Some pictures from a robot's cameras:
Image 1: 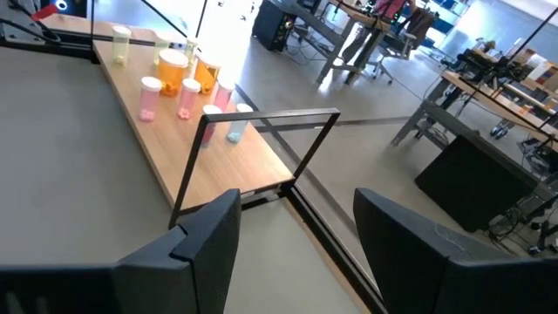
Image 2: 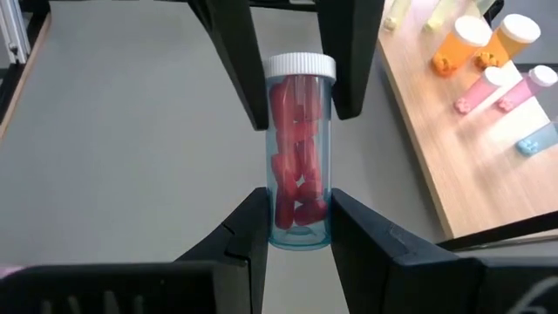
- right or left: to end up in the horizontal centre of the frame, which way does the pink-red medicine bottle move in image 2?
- left
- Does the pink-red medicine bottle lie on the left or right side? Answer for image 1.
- left
